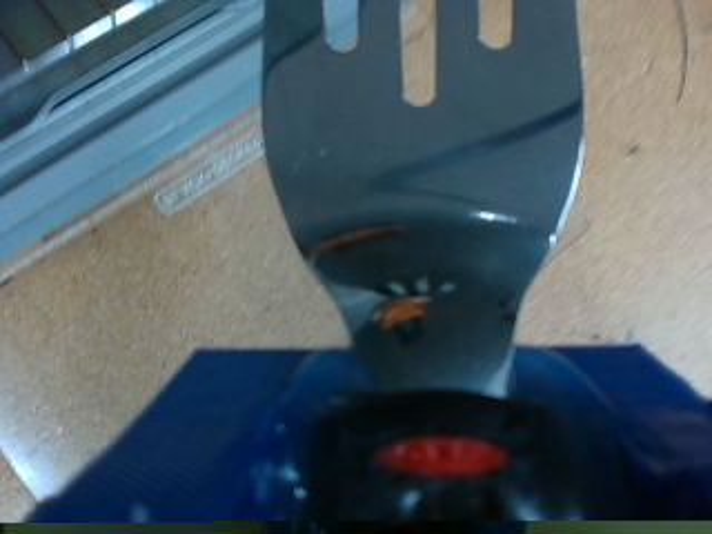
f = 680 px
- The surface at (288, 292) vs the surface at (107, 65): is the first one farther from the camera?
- Yes.
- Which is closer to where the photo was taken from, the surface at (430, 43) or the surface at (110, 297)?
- The surface at (110, 297).
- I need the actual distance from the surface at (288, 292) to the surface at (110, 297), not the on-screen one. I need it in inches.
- 3.7 inches.
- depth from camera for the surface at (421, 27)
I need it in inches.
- 17.2 inches.
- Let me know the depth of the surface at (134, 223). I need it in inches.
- 14.4 inches.
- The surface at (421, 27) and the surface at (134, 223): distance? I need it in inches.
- 8.6 inches.
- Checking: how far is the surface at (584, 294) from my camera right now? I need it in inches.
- 15.9 inches.
